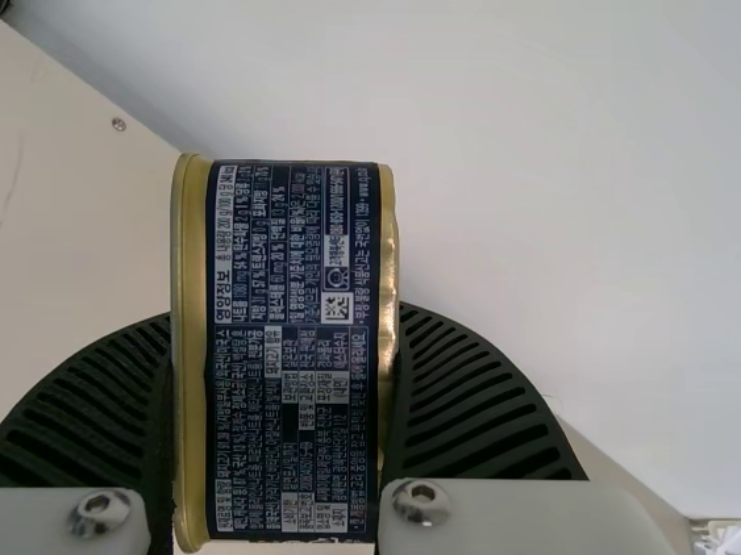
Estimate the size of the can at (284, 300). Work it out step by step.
True span ~ 8.0 cm
Endpoints: (284, 162), (284, 539)
Span in the image = 539 - 162 = 377 px
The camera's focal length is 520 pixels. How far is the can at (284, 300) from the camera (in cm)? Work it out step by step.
Depth = focal length * true span / span in the image = 520 * 8.0 / 377 = 11.0 cm
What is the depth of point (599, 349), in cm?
87.9
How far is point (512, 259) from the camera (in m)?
0.724
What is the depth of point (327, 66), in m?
0.529
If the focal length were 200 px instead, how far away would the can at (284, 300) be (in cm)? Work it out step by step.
Depth = focal length * true span / span in the image = 200 * 8.0 / 377 = 4.2 cm
